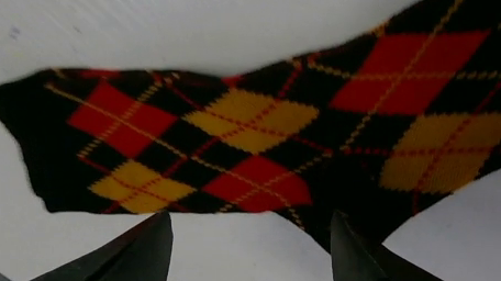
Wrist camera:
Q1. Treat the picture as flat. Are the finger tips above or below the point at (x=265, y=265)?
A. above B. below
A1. A

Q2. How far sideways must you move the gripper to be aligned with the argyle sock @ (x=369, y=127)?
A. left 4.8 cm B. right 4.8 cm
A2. B

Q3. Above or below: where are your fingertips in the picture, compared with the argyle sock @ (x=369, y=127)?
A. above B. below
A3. B

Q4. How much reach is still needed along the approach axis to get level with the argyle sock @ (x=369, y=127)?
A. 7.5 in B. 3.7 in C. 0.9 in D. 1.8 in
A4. D

